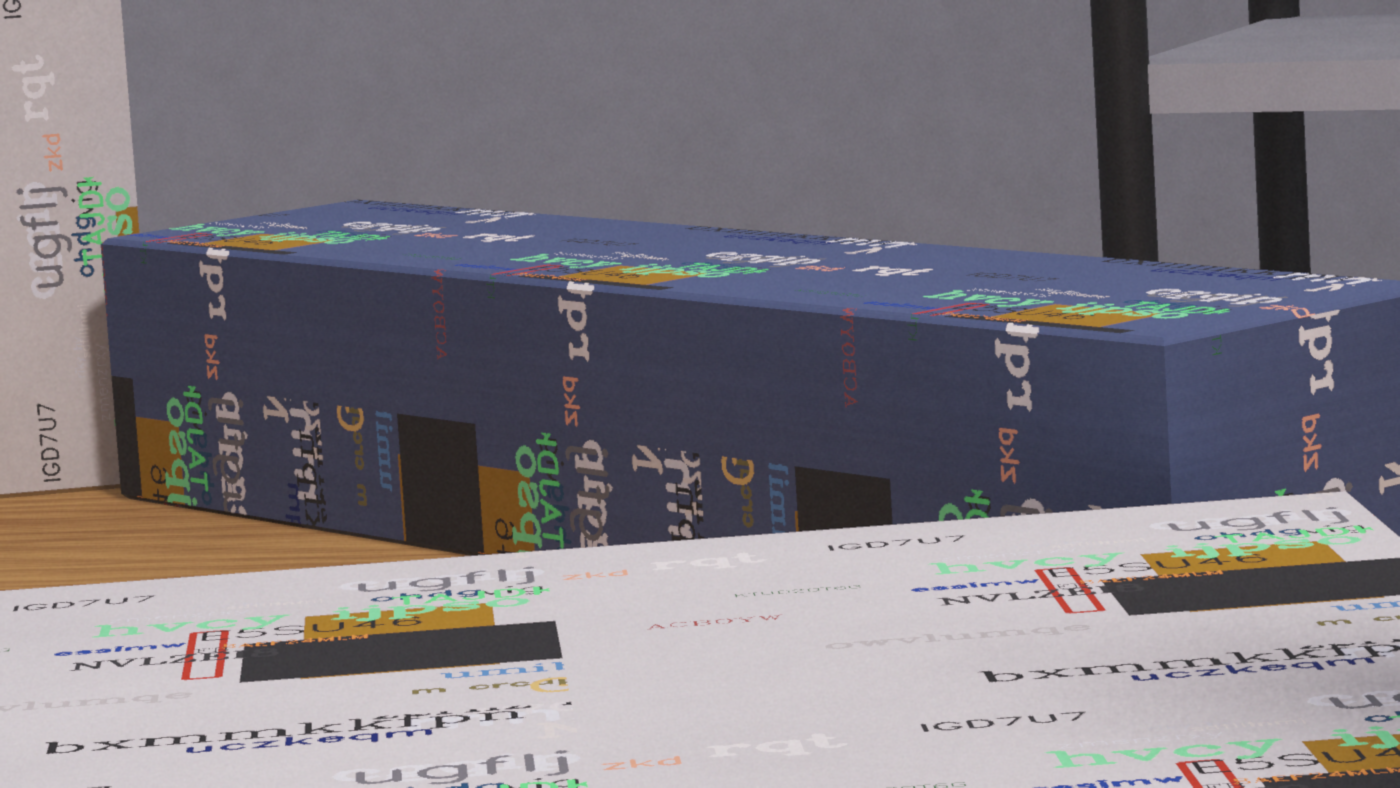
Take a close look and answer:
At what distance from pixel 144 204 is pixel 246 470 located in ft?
10.536

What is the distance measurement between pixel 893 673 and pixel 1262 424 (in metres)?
0.104

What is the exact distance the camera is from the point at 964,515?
556 millimetres

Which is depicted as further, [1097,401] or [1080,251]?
[1080,251]

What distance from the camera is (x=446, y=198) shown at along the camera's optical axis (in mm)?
3938

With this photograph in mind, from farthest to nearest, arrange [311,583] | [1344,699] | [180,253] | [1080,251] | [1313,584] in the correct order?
[1080,251]
[180,253]
[311,583]
[1313,584]
[1344,699]

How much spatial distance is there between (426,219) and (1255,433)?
7.07 inches

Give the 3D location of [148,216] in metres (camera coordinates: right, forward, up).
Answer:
(-0.448, 3.852, 0.144)

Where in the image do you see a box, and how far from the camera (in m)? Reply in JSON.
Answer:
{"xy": [717, 379], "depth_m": 0.586}

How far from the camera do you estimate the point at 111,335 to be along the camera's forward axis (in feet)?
2.251

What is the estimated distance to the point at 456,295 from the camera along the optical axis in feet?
2.044

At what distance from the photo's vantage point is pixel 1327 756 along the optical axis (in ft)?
1.329

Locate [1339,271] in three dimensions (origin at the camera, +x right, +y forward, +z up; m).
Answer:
(0.572, 4.239, 0.110)

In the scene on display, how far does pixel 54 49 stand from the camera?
688 mm

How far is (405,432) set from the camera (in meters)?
0.636

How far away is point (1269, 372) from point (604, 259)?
0.117m

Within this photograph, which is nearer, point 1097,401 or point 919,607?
point 919,607

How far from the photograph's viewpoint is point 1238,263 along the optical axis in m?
4.203
